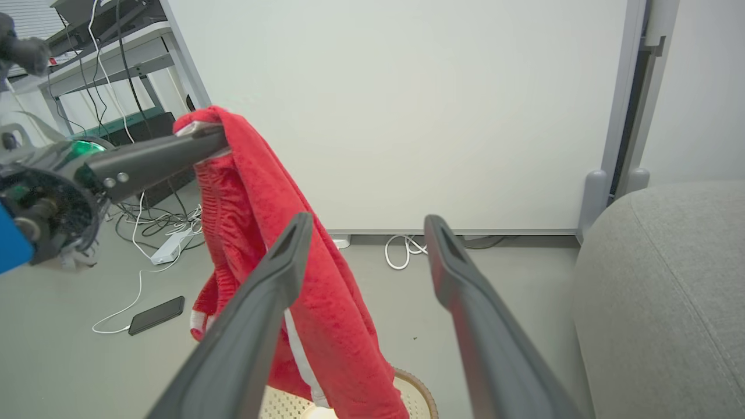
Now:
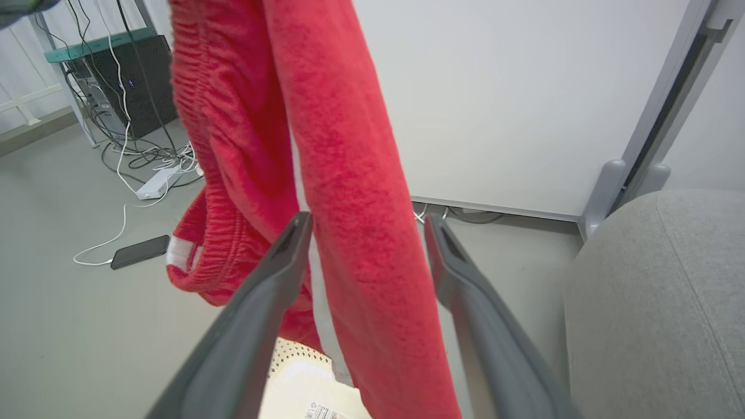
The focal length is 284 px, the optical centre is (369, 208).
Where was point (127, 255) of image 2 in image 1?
[144, 319]
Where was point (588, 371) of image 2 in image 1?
[601, 372]
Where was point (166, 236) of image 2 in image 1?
[181, 297]
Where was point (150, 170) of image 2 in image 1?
[163, 236]
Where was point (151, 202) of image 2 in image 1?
[164, 266]
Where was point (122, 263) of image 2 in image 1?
[140, 328]
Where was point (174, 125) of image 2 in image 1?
[185, 190]
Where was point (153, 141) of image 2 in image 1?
[165, 208]
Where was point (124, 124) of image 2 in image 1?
[138, 196]
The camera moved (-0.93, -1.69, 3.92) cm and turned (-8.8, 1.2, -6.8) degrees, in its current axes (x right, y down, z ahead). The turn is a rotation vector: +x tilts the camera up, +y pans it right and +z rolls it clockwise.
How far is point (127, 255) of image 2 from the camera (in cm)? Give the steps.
Same point in image 1: (144, 319)
Lens distortion: small
Corrected for the turn = (144, 319) rotated by (8.8, -1.2, 6.8) degrees = (135, 246)
Disparity in y = 246 − 255 = -9 px, too small to triangulate
Depth ≈ 83.3 cm
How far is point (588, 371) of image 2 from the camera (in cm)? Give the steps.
Same point in image 1: (601, 372)
Lens distortion: too large to triangulate
Depth ≈ 33.2 cm
